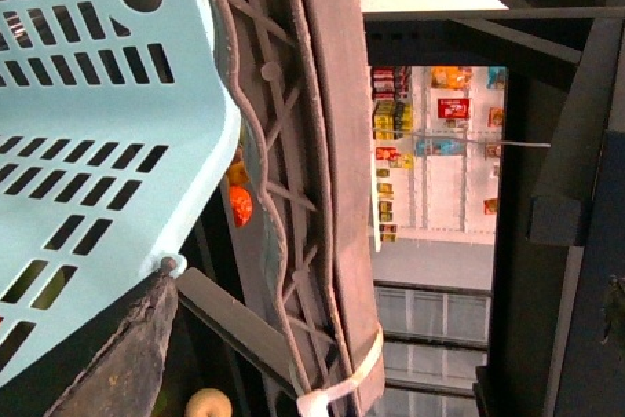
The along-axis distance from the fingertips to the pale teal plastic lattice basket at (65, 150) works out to 19.4 centimetres.
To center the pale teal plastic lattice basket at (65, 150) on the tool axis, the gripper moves 16.0 centimetres to the left and 7.0 centimetres down.
